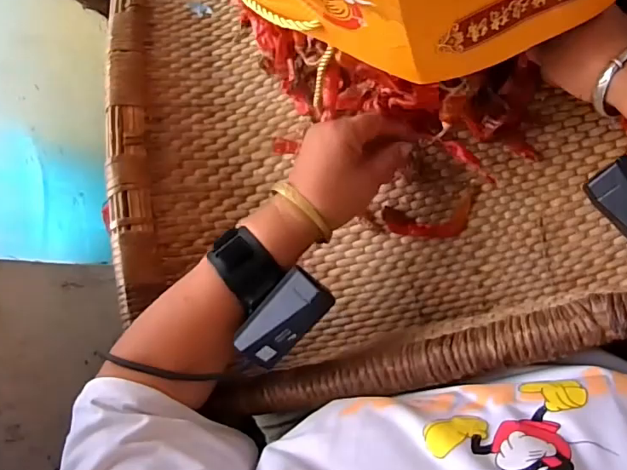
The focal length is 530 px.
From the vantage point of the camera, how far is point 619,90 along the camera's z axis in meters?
0.244

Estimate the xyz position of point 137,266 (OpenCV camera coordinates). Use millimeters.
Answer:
(-152, 30, 438)

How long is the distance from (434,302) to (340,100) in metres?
0.189

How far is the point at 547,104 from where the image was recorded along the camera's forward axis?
0.402 metres

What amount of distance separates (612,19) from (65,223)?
89.5 centimetres

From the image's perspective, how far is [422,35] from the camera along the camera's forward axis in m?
0.229

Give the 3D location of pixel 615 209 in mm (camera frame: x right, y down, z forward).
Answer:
(168, -10, 260)

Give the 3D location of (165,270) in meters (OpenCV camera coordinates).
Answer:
(-0.132, 0.034, 0.456)

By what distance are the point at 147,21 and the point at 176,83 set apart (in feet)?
0.272

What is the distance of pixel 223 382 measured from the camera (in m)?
0.387

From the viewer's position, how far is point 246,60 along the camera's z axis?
1.704 ft

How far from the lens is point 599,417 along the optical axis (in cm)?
23.7

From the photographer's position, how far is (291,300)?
0.331m

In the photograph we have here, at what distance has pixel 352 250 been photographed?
475 mm

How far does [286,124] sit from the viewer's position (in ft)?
1.643
